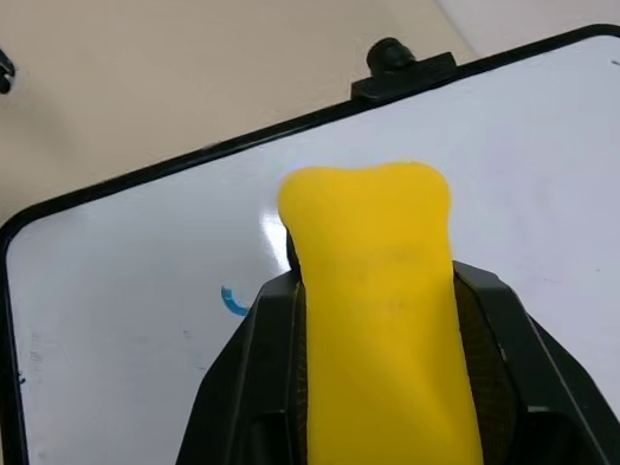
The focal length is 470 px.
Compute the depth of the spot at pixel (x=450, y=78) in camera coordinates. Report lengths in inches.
5.1 inches.
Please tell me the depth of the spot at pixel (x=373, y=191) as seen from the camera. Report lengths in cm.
9.7 centimetres.
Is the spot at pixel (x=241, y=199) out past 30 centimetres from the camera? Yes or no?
No.
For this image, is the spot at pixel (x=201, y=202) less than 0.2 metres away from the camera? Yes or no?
Yes.
